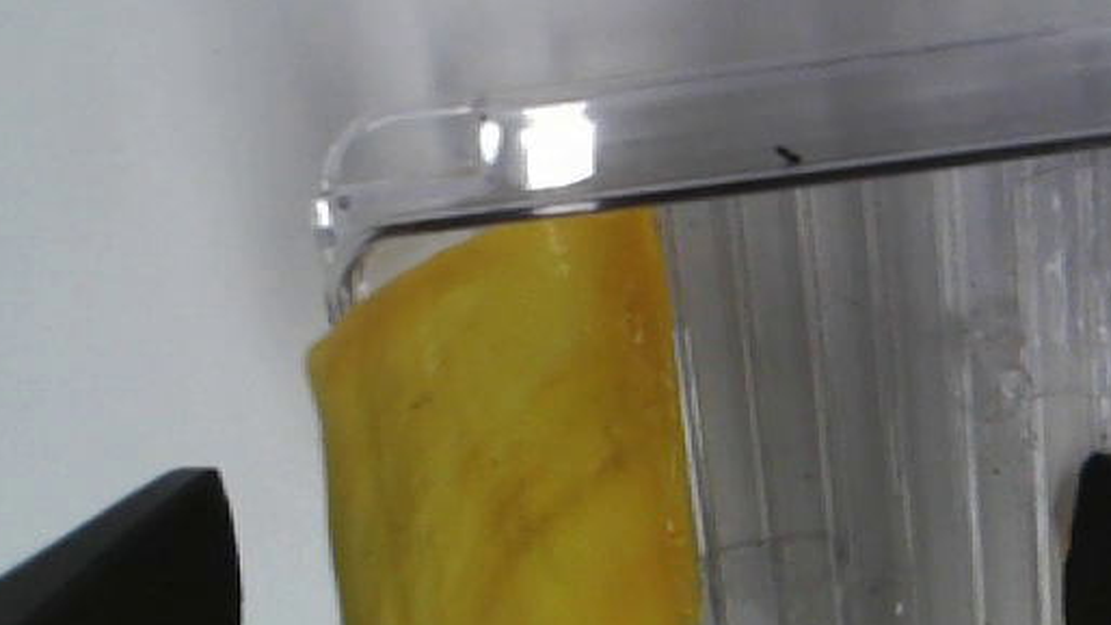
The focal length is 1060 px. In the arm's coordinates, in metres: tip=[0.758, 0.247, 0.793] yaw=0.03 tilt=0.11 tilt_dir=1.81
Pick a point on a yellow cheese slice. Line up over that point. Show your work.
Yellow cheese slice: at (500, 403)
Where the gripper would land: (654, 368)
Error right in the picture ≈ -0.022 m
Error up in the picture ≈ 0.001 m
Picture right, in the arm's axes = (cos(yaw), sin(yaw)) = (cos(0.03), sin(0.03)) = (1.000, 0.030)
Picture up, in the arm's axes = (-sin(yaw), cos(yaw)) = (-0.030, 1.000)
Move = error right * picture right + error up * picture up = -0.022 * (1.000, 0.030) + 0.001 * (-0.030, 1.000) = (-0.022, 0.000) m
Target = tip + move = (0.758, 0.247) + (-0.022, 0.000) = (0.736, 0.247) m
Length of the move = sqrt((-0.022)^2 + 0.000^2) = 0.022 m
Lined up before moving (within 0.02 m)? 0.022 >= 0.02, so no
